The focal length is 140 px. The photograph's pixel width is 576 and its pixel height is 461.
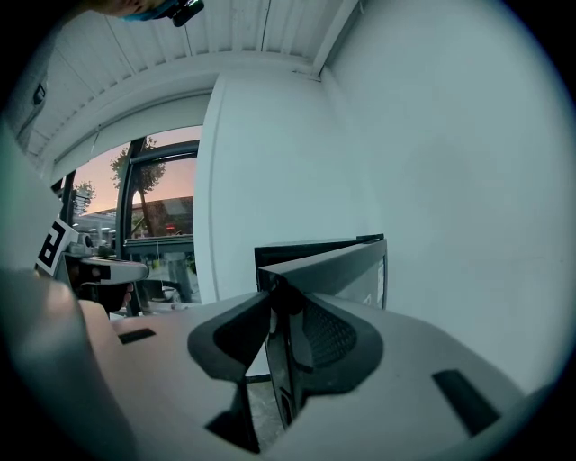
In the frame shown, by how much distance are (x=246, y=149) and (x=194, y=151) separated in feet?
1.93

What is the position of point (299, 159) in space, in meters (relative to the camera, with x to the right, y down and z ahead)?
(0.063, -0.449, 0.831)

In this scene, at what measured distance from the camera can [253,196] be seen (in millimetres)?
758

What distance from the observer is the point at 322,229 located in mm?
818

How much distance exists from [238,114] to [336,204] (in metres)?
0.95

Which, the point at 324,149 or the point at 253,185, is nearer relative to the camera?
the point at 253,185

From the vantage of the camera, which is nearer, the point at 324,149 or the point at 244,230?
the point at 244,230

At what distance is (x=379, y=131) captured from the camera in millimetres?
628

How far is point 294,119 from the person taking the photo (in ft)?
2.82

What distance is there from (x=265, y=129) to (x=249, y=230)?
70.4 cm

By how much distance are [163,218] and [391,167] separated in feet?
5.54

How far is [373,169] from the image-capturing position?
2.339 ft

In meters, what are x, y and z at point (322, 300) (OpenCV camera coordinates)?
(0.025, 0.053, 0.093)

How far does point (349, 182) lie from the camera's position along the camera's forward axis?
0.88m

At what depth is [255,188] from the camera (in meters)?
0.76

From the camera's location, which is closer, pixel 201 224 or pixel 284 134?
pixel 201 224

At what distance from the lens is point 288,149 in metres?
0.82

